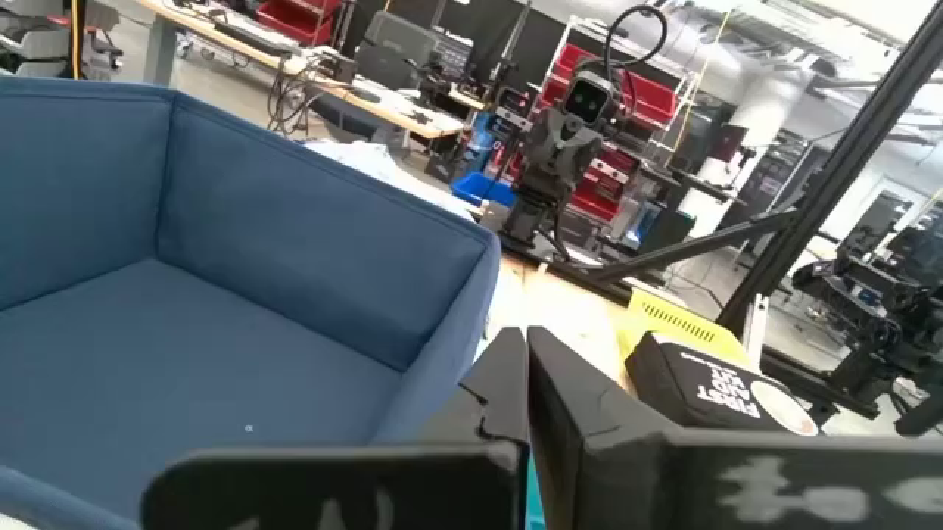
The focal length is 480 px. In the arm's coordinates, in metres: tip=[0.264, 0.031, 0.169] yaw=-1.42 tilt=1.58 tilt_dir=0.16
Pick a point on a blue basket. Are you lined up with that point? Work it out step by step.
Blue basket: pixel (221, 295)
Where the gripper would land, going straight down: below the picture
Offset right in the picture ~ -0.163 m
Offset up in the picture ~ 0.243 m
Picture right, in the arm's axes = (cos(yaw), sin(yaw)) = (cos(-1.42), sin(-1.42)) = (0.150, -0.989)
Picture up, in the arm's axes = (-sin(yaw), cos(yaw)) = (0.989, 0.150)
Move = offset right * picture right + offset up * picture up = -0.163 * (0.150, -0.989) + 0.243 * (0.989, 0.150) = (0.216, 0.198) m
New position = tip + move = (0.264, 0.031) + (0.216, 0.198) = (0.480, 0.229) m
Length of the move = sqrt(0.216**2 + 0.198**2) = 0.293 m
Lined up (within 0.02 m)? 0.293 >= 0.02, so no
